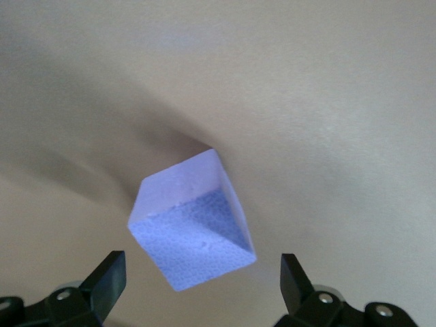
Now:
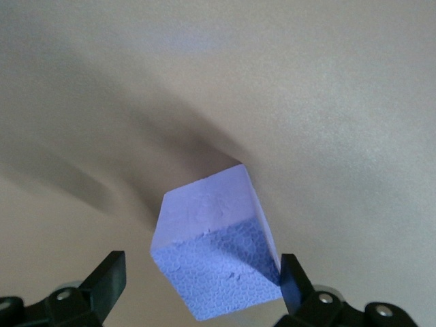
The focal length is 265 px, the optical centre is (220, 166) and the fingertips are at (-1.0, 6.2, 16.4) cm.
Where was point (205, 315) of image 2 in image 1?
[182, 285]
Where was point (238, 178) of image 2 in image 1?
[208, 159]
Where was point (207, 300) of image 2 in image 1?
[183, 270]
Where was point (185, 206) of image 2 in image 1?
[160, 186]
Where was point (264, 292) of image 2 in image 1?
[234, 259]
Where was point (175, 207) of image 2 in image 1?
[151, 188]
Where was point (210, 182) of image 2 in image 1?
[183, 165]
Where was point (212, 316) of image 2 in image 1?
[189, 286]
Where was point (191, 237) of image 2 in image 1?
[164, 210]
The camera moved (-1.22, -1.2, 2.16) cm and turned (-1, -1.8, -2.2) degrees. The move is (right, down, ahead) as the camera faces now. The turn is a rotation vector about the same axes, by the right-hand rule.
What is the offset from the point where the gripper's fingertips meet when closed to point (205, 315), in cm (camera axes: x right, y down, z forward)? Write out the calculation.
Match in image 1: (182, 285)
Lens distortion: small
Without the rotation = (182, 285) rotated by (1, 1.8, 2.2) degrees = (186, 278)
Parallax in y = 278 - 315 = -37 px
Pixels from centre = 278 - 166 = 112 px
Depth = (focal length * move down - pixels from centre * move ahead) / parallax = (265 * (-1.2) - 112 * 2.16) / (-37) = (-318 - 241.92) / (-37) = -559.92 / (-37) = 15.1 cm
Right of the camera = (x - centre x) * depth / focal length = (205 - 220) * 15.1 / 265 = -0.9 cm
Down from the camera = (y - centre y) * depth / focal length = (315 - 166) * 15.1 / 265 = 8.5 cm
From the fingertips = (right, down, depth) - fingertips = (-0.9, 8.5, 15.1) - (-1.0, 6.2, 16.4) = (0.1, 2.3, -1.3) cm
Between the fingers? no
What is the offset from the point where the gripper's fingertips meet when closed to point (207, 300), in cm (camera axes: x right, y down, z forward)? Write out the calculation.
Match in image 1: (183, 270)
Lens distortion: small
Without the rotation = (183, 270) rotated by (1, 1.8, 2.2) degrees = (188, 263)
Parallax in y = 263 - 300 = -37 px
Pixels from centre = 263 - 166 = 97 px
Depth = (focal length * move down - pixels from centre * move ahead) / parallax = (265 * (-1.2) - 97 * 2.16) / (-37) = (-318 - 209.52) / (-37) = -527.52 / (-37) = 14.3 cm
Right of the camera = (x - centre x) * depth / focal length = (207 - 220) * 14.3 / 265 = -0.7 cm
Down from the camera = (y - centre y) * depth / focal length = (300 - 166) * 14.3 / 265 = 7.2 cm
From the fingertips = (right, down, depth) - fingertips = (-0.7, 7.2, 14.3) - (-1.0, 6.2, 16.4) = (0.3, 1.0, -2.1) cm
Between the fingers? yes
